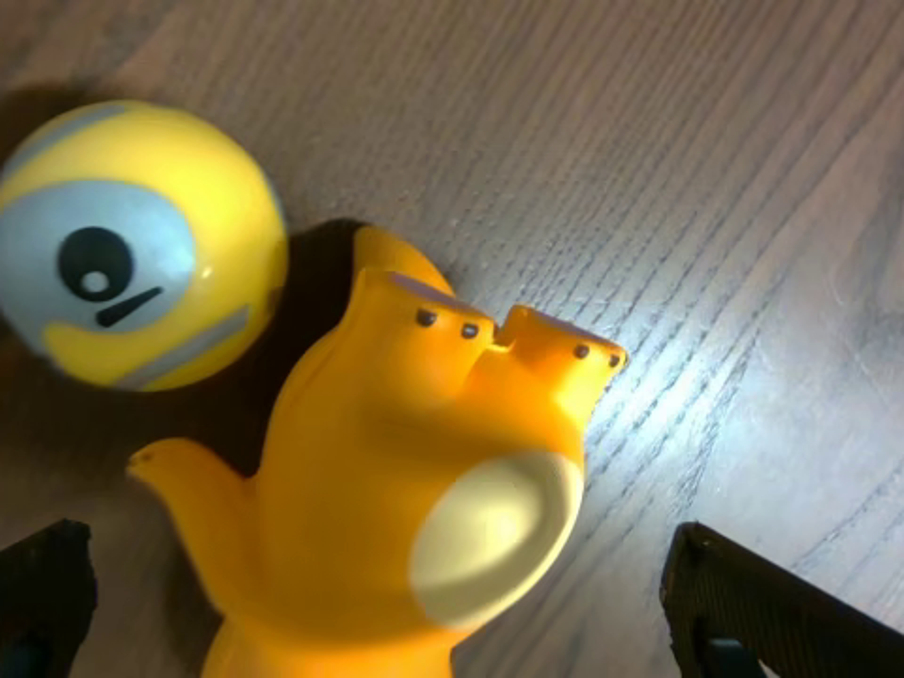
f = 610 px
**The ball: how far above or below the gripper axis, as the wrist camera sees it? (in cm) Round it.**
4 up

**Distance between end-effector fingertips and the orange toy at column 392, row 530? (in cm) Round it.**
1

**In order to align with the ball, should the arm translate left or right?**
left

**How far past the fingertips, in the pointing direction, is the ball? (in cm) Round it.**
3

